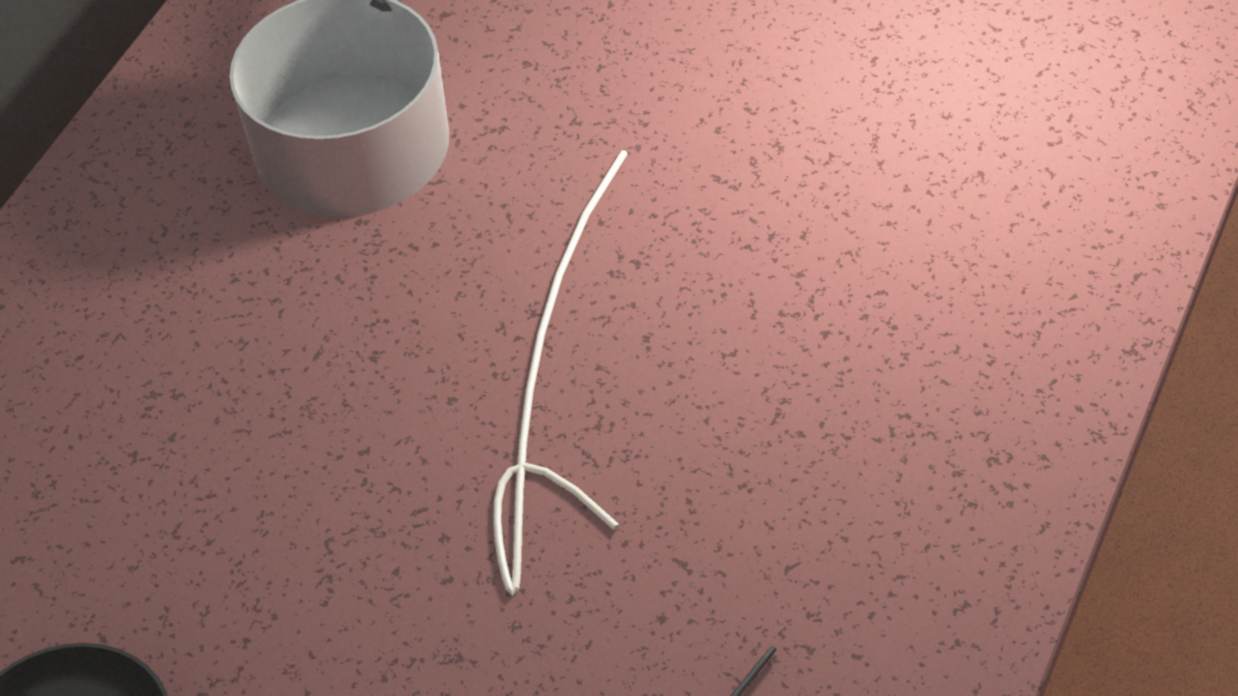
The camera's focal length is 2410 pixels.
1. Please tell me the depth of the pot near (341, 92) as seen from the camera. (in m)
about 2.06 metres
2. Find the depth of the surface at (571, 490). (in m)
about 1.78 metres
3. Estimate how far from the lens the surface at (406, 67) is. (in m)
about 2.05 metres
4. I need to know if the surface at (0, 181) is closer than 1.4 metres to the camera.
nope
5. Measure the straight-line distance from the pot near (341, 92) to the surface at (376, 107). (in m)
about 0.04 metres
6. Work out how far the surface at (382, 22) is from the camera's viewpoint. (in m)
about 2.02 metres
